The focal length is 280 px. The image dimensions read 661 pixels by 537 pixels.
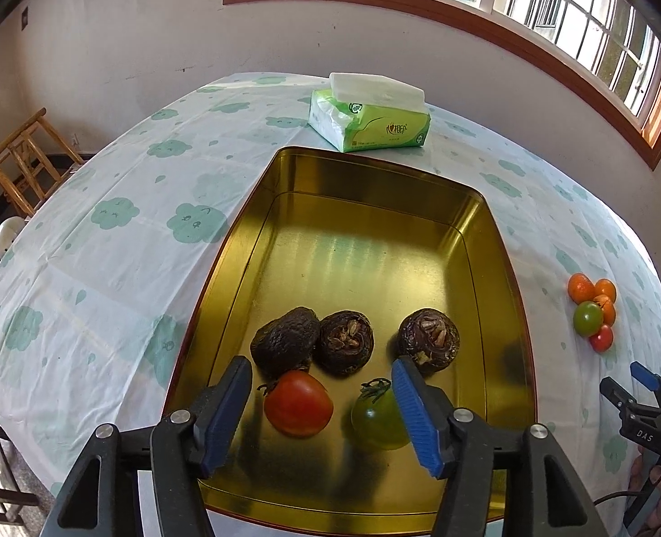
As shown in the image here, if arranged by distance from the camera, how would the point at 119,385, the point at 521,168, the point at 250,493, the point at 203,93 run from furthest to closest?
the point at 203,93 > the point at 521,168 > the point at 119,385 > the point at 250,493

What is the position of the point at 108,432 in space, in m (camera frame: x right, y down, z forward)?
(-0.068, 0.049, 0.053)

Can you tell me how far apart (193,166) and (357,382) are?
27.0 cm

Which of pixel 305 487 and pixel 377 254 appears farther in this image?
pixel 377 254

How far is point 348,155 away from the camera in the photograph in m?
0.211

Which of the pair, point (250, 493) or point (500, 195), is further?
point (500, 195)

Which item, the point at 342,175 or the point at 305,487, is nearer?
the point at 305,487

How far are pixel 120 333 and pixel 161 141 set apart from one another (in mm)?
283

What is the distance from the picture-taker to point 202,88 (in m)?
0.454

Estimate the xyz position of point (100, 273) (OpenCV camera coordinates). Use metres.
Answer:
(-0.189, 0.000, 0.172)

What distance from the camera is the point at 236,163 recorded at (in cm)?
27.4

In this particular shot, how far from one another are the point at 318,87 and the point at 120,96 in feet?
3.693

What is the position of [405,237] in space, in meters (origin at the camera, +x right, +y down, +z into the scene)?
(0.064, -0.027, 0.232)

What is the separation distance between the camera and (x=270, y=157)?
28.6 cm

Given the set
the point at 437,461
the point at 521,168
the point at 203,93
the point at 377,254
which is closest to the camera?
the point at 437,461

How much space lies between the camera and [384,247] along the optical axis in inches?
8.72

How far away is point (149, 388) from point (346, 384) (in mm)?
121

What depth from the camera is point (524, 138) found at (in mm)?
630

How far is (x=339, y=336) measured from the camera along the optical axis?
14.7cm

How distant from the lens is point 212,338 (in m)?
0.141

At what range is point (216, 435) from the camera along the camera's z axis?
0.219 feet

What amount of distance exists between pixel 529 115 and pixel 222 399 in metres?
0.945

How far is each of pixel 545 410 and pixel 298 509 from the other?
193 mm
